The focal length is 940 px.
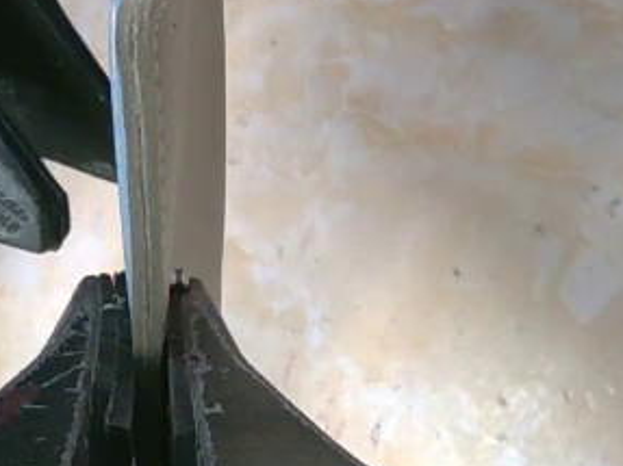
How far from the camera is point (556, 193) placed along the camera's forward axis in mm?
243

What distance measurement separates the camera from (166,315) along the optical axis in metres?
0.118

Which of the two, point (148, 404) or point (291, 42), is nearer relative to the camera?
point (148, 404)

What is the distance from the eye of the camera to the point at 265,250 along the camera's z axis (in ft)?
1.026

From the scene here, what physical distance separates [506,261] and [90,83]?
117mm

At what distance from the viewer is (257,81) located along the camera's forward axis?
33.2 centimetres

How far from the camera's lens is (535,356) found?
0.781ft

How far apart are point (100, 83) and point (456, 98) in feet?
0.373

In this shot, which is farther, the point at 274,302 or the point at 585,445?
the point at 274,302

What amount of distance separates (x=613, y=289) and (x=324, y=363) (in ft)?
0.296

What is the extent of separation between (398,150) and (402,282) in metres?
0.040

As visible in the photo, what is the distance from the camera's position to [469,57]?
0.269 metres

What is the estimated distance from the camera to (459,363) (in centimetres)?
25.3

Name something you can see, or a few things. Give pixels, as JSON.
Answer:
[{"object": "holder", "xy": [168, 76]}]

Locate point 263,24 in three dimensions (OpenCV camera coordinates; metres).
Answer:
(-0.018, -0.075, 0.336)

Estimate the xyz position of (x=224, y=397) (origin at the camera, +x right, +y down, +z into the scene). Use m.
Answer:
(-0.009, 0.016, 0.095)

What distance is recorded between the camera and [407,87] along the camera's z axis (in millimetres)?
283
